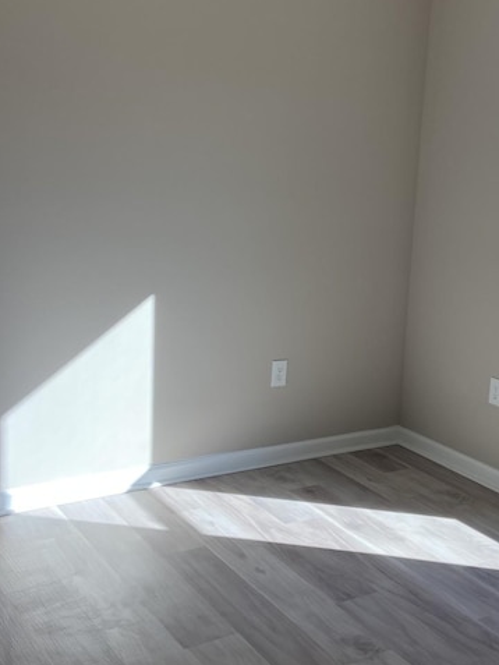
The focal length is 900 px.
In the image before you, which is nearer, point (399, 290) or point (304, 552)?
point (304, 552)

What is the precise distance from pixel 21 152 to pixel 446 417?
7.04ft

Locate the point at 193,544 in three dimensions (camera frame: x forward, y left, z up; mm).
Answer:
(3175, 195, -742)

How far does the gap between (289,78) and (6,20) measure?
1.14m

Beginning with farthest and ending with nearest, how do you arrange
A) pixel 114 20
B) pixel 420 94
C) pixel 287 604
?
pixel 420 94, pixel 114 20, pixel 287 604

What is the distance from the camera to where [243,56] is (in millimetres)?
3557

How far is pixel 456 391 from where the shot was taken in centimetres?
399

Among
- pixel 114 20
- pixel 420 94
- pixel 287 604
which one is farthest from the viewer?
pixel 420 94

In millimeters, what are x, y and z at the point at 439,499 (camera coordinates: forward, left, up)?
(3636, -780, -686)

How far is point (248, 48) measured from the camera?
3.56m

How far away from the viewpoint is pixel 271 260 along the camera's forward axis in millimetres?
3793

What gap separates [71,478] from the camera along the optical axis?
3513 mm

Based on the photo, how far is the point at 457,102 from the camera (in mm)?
3856

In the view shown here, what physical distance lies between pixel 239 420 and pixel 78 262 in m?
1.00

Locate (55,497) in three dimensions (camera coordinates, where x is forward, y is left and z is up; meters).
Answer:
(3.47, 0.73, -0.62)

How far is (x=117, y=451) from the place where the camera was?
11.8 ft

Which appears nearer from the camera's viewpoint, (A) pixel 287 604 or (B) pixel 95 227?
(A) pixel 287 604

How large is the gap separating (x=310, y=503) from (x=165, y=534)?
24.8 inches

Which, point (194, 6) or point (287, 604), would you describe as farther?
point (194, 6)

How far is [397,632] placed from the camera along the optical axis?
104 inches

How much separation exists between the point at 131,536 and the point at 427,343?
1675mm

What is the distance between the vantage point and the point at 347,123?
387cm

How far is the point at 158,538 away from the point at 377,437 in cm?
141
